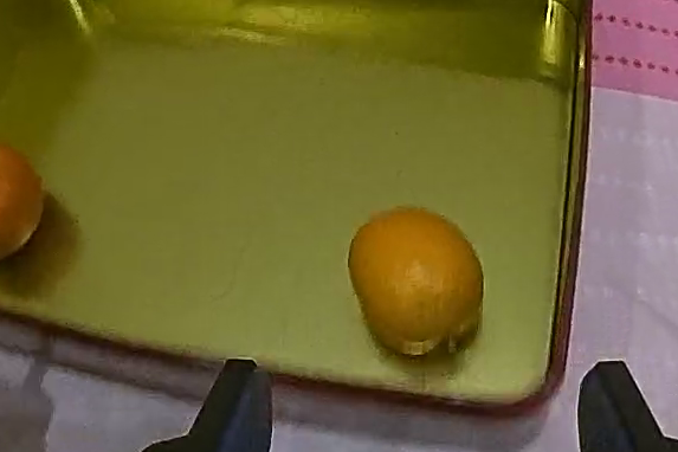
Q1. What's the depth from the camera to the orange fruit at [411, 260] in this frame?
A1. 190 millimetres or so.

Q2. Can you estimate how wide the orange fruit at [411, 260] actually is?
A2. Around 34 millimetres, I'd say.

